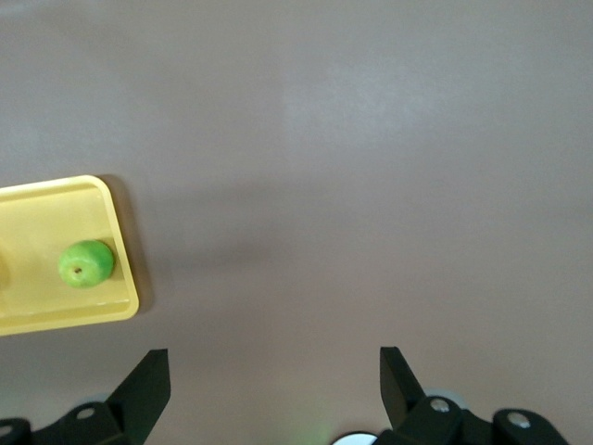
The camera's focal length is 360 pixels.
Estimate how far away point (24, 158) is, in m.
0.616
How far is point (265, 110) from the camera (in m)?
0.587
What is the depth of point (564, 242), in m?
0.623
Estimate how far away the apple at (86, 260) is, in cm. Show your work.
Physical size ≈ 7.8 cm
Edges: (86, 240), (86, 286)
Apparent size = 286 - 240 = 46 px
Distance = focal length · physical size / apparent size = 360 · 7.8 / 46 = 61.0 cm
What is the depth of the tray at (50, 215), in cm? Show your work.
Physical size ≈ 26.6 cm
Edges: (50, 180), (70, 326)
Apparent size = √((70 - 50)² + (326 - 180)²) = 147 px
Distance = focal length · physical size / apparent size = 360 · 26.6 / 147 = 65.1 cm
